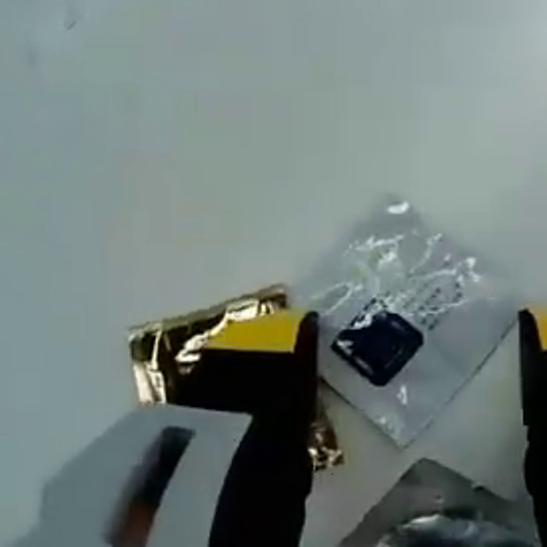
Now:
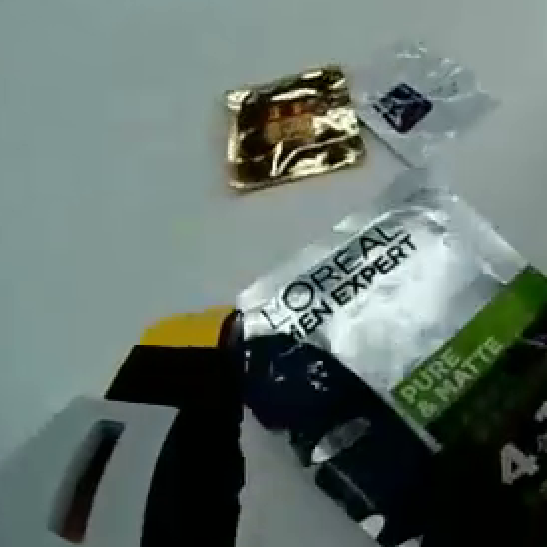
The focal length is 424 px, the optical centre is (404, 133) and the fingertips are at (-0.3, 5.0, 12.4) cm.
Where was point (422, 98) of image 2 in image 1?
[405, 325]
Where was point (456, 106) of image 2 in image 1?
[458, 331]
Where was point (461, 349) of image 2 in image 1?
out of view
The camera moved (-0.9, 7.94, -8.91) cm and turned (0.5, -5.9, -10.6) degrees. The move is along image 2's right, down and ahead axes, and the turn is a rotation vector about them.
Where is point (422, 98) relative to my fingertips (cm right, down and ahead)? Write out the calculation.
Match in image 1: (405, 325)
Lens distortion: significant, but it mostly cancels in the depth
Without the rotation = (405, 325) rotated by (-0.5, 5.9, 10.6) degrees = (413, 331)
Parallax in y = 331 - 98 = 233 px
Pixels from centre = 331 - 133 = 198 px
Depth = (focal length * move down - pixels from centre * move ahead) / parallax = (424 * 7.94 - 198 * (-8.91)) / 233 = (3366.56 - (-1764.18)) / 233 = 5130.74 / 233 = 22.0 cm
Right of the camera = (x - centre x) * depth / focal length = (422 - 404) * 22.0 / 424 = 0.9 cm
Down from the camera = (y - centre y) * depth / focal length = (98 - 133) * 22.0 / 424 = -1.8 cm
Offset = (right, down, depth) - fingertips = (0.9, -1.8, 22.0) - (-0.3, 5.0, 12.4) = (1.2, -6.8, 9.6) cm
Between the fingers? no
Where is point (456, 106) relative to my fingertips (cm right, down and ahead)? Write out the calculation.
Match in image 1: (458, 331)
Lens distortion: significant, but it mostly cancels in the depth
Without the rotation = (458, 331) rotated by (-0.5, 5.9, 10.6) degrees = (464, 349)
Parallax in y = 349 - 106 = 243 px
Pixels from centre = 349 - 133 = 216 px
Depth = (focal length * move down - pixels from centre * move ahead) / parallax = (424 * 7.94 - 216 * (-8.91)) / 243 = (3366.56 - (-1924.56)) / 243 = 5291.12 / 243 = 21.8 cm
Right of the camera = (x - centre x) * depth / focal length = (456 - 404) * 21.8 / 424 = 2.7 cm
Down from the camera = (y - centre y) * depth / focal length = (106 - 133) * 21.8 / 424 = -1.4 cm
Offset = (right, down, depth) - fingertips = (2.7, -1.4, 21.8) - (-0.3, 5.0, 12.4) = (3.0, -6.4, 9.4) cm
Between the fingers? no
